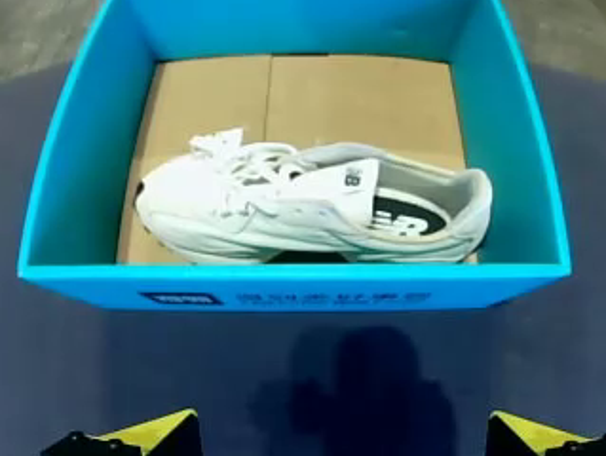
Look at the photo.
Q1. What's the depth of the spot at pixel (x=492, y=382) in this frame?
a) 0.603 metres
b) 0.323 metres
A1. b

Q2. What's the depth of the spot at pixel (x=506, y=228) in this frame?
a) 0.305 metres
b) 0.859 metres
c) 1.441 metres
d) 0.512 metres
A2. a

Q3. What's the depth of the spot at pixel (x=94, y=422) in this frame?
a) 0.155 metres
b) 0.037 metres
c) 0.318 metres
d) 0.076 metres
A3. c

